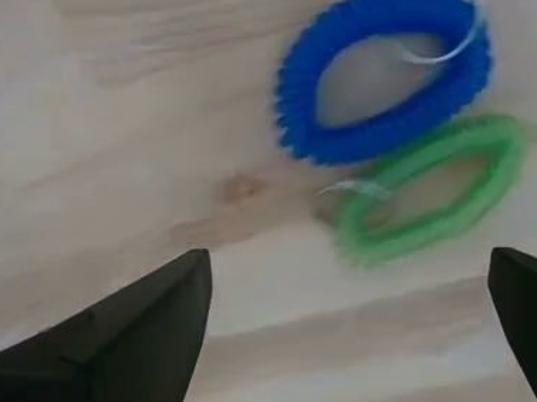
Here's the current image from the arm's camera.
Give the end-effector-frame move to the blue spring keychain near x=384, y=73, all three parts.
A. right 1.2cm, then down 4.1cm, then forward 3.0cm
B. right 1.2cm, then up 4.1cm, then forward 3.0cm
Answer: B
